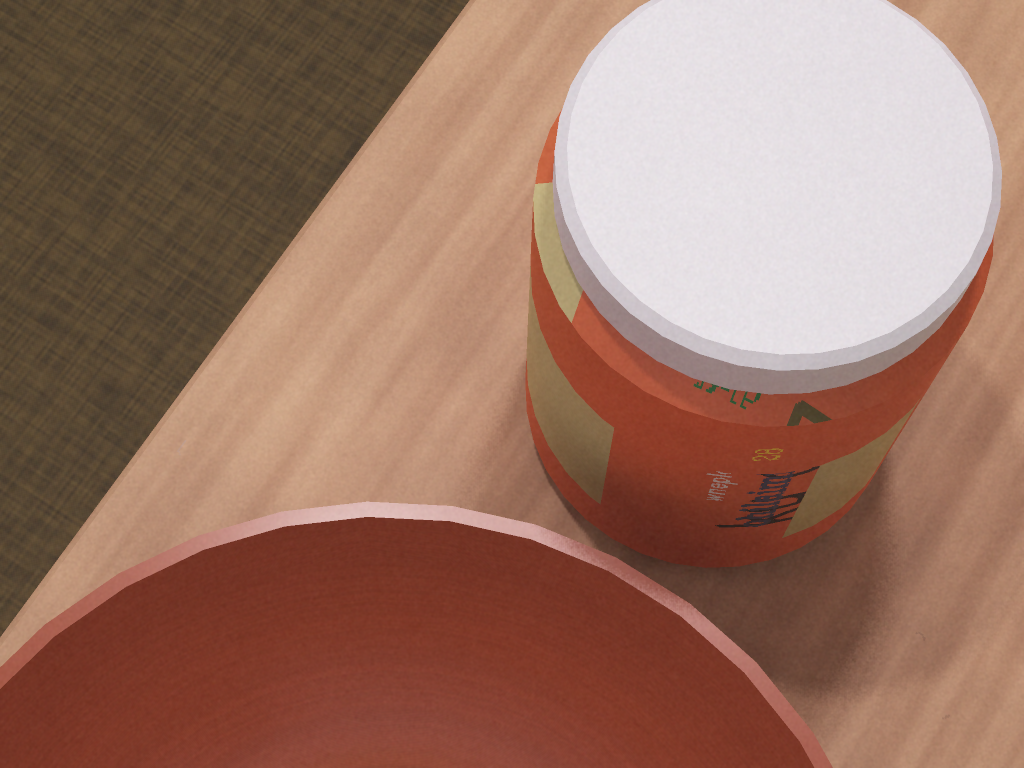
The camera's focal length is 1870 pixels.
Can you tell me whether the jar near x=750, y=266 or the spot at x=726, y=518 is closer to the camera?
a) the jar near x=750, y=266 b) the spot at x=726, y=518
a) the jar near x=750, y=266

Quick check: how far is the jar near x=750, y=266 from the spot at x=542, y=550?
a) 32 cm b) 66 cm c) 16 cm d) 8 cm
d) 8 cm

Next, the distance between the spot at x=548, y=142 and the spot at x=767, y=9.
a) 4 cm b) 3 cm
a) 4 cm

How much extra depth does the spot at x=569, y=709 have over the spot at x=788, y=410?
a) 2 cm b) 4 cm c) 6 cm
c) 6 cm

